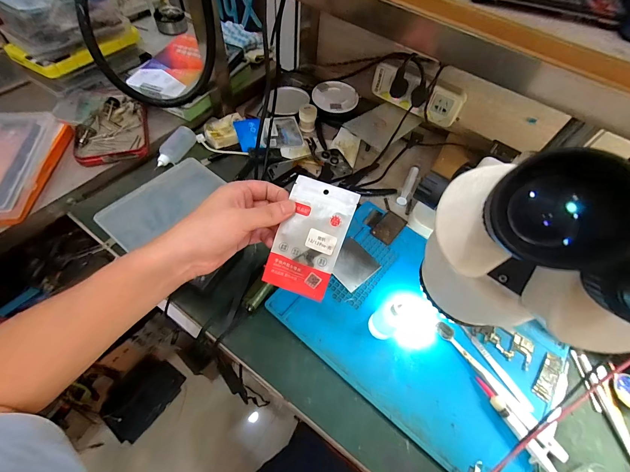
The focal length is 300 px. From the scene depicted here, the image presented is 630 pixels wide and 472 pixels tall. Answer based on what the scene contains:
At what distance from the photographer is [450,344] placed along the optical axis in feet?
1.260

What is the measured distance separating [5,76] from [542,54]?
0.789 m

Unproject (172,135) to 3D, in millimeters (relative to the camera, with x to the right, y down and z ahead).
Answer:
(-243, -171, 506)

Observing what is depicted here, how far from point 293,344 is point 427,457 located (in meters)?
0.189

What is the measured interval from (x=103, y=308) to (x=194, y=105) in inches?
15.71

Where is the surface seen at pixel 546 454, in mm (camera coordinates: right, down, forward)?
(250, 236, 320)

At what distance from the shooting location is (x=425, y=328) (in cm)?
39.3

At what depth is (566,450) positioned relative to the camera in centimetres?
33.1

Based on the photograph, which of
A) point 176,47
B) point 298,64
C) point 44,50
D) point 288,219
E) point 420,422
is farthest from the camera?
point 298,64

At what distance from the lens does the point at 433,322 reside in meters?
0.395

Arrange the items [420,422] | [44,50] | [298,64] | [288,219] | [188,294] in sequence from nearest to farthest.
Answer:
1. [288,219]
2. [420,422]
3. [188,294]
4. [44,50]
5. [298,64]

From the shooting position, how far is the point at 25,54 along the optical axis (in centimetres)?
47.3

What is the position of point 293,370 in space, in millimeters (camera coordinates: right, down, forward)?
(-26, 162, 358)

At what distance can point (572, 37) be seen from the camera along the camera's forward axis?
0.249m

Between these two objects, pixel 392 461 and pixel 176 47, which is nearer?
pixel 392 461

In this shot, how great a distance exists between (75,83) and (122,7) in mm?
259

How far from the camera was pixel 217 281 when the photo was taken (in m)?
0.411

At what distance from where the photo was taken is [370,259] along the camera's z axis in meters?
0.447

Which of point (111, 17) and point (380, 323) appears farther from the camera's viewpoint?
point (111, 17)

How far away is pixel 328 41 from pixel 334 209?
569 mm

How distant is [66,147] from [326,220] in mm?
451

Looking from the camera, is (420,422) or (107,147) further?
(107,147)

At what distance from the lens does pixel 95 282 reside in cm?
25.5
